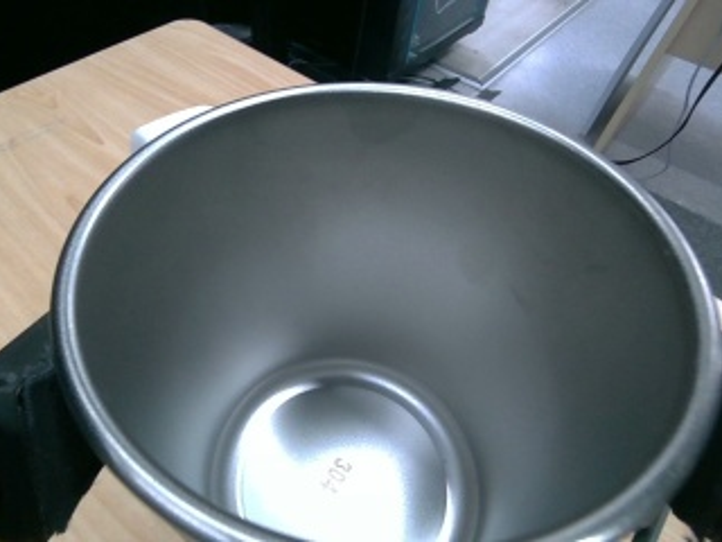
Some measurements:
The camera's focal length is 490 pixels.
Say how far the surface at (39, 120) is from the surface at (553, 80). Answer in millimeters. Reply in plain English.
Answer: 1739 mm or so.
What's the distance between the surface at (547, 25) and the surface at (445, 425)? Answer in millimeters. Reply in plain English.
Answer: That's roughly 2242 mm.
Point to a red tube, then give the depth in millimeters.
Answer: I'd need a view that shows the red tube, and this one doesn't.
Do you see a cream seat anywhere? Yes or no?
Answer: no
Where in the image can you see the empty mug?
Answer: (377, 281)
